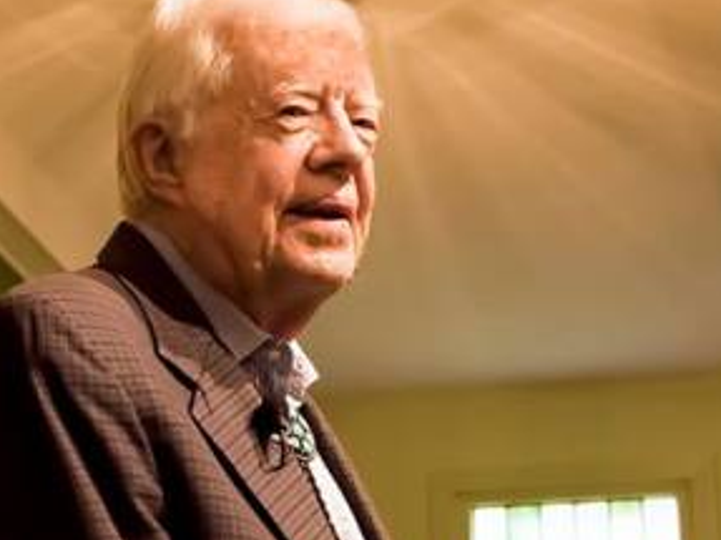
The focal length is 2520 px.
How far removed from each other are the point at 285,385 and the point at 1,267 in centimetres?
735

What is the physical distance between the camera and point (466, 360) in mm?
10042

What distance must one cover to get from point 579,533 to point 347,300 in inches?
70.6

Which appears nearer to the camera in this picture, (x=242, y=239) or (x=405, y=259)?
(x=242, y=239)

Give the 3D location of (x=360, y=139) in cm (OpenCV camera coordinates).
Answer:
(0, -8, 164)

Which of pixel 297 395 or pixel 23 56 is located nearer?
pixel 297 395

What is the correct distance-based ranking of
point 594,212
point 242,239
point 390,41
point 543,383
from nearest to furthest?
point 242,239
point 390,41
point 594,212
point 543,383

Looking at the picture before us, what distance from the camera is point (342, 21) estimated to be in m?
1.67

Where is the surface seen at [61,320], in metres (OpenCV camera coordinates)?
(-0.17, 0.03, 1.47)

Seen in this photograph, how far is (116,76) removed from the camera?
7.13 meters

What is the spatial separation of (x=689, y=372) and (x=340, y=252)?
8792 mm

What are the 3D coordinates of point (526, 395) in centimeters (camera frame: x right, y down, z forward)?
(69, 52, 1045)

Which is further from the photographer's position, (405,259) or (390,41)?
(405,259)

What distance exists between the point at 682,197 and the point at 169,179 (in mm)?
6488

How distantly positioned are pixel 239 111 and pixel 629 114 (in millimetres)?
5779

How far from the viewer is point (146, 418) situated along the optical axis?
1.47 metres

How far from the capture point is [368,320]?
943cm

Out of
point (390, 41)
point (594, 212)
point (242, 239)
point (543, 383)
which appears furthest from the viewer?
point (543, 383)

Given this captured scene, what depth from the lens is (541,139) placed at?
24.7 feet

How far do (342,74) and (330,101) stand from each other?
0.02 m

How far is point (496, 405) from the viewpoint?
10.5 metres

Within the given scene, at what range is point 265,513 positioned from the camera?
150cm

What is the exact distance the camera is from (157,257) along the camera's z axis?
5.27ft
